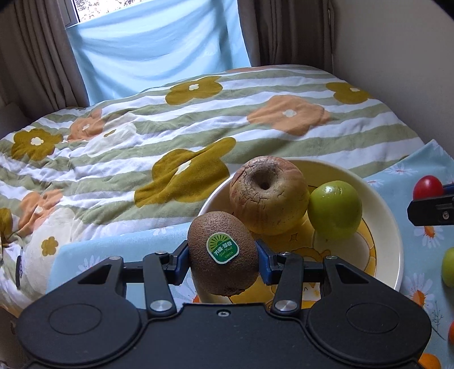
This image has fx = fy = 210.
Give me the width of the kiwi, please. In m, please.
0.041 m

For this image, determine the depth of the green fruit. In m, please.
0.161 m

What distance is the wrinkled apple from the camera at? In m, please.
0.165 m

